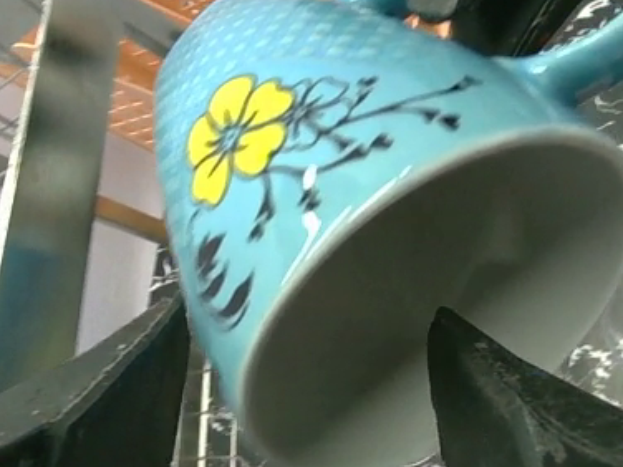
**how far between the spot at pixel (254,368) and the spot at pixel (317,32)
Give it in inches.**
Roughly 2.5 inches

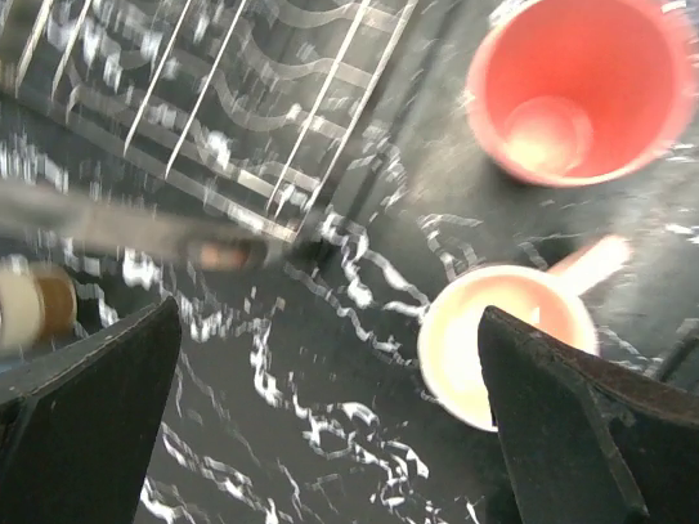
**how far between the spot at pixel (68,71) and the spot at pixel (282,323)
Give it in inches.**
Roughly 11.5 inches

